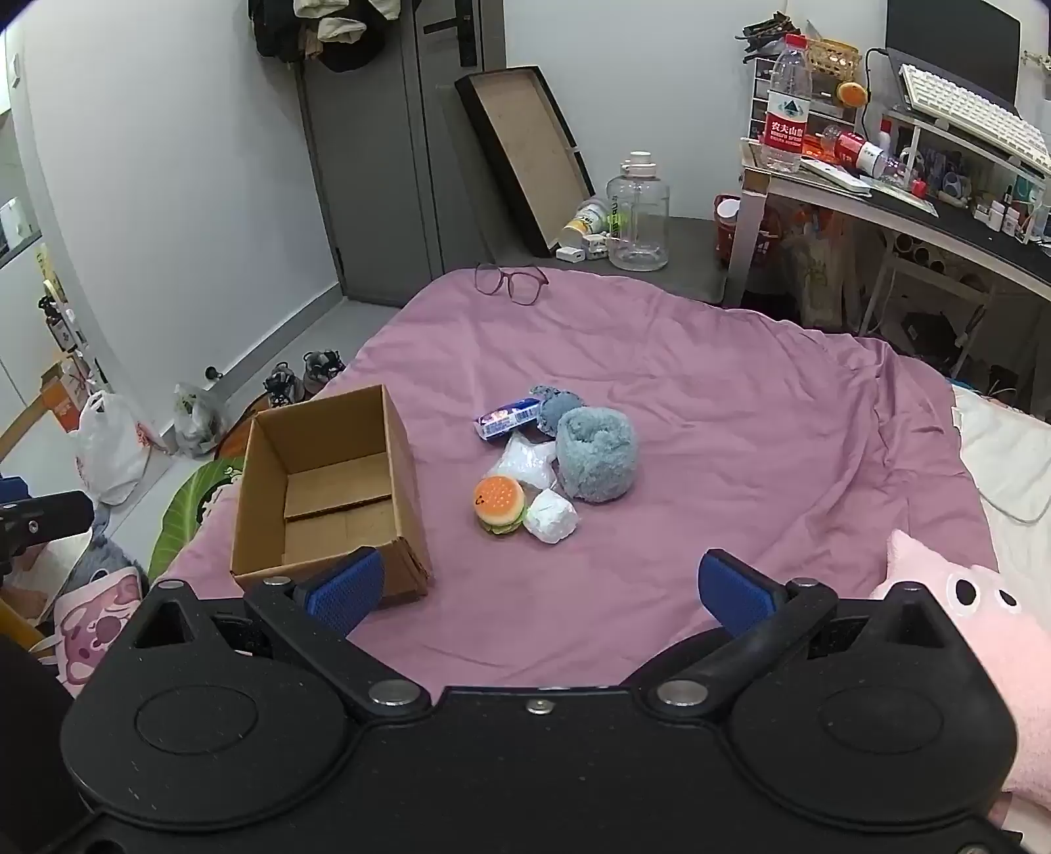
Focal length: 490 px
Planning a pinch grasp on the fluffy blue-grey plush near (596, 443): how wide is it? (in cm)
Maybe 7.5 centimeters.
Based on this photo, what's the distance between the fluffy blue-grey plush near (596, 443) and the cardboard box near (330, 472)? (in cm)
roughly 30.2 centimeters
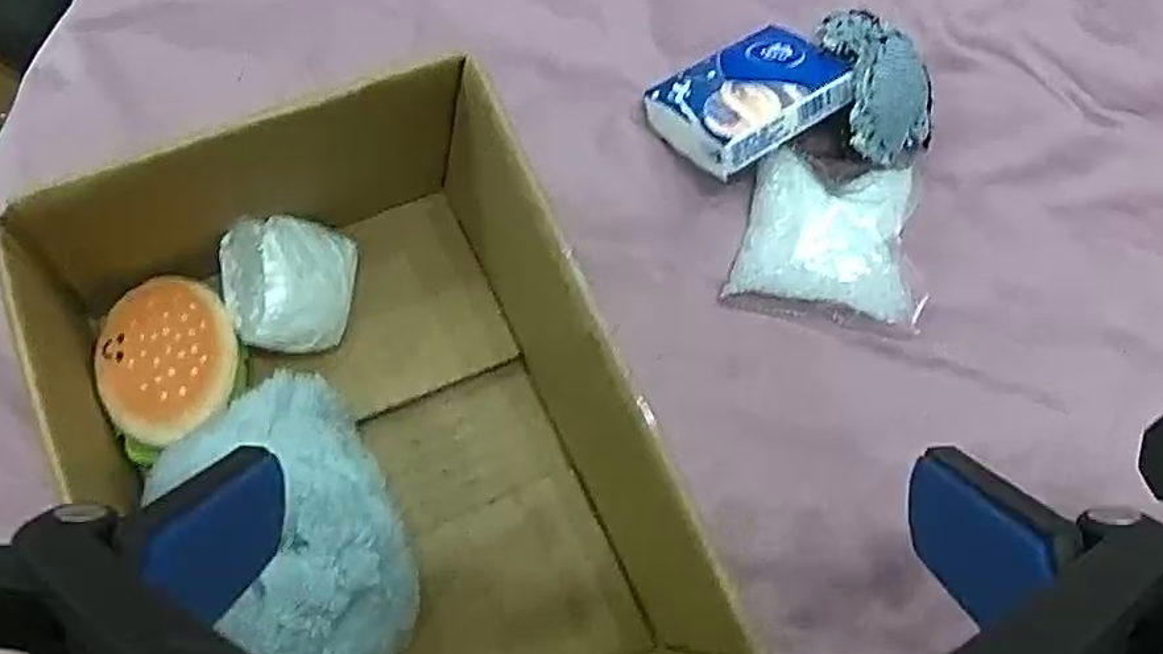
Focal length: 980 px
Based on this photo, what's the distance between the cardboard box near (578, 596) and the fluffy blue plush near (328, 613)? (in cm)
roughly 10.2 centimeters
